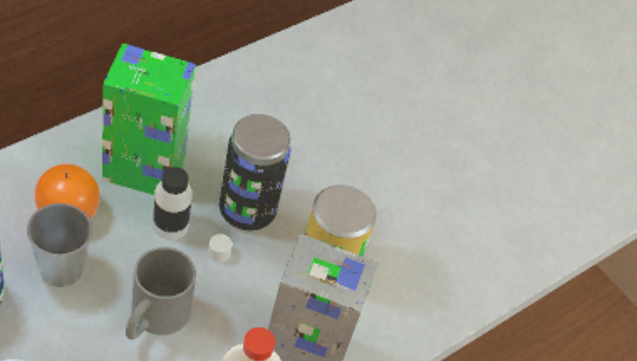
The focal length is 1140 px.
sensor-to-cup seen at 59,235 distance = 4.3ft
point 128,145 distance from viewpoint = 4.4ft
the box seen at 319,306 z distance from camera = 3.8ft
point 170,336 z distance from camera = 4.2ft
